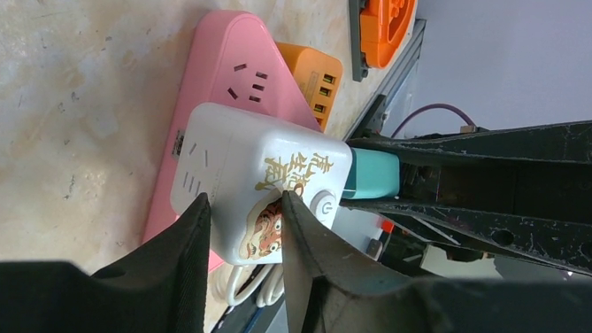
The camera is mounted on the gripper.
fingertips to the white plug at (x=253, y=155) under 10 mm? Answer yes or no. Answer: No
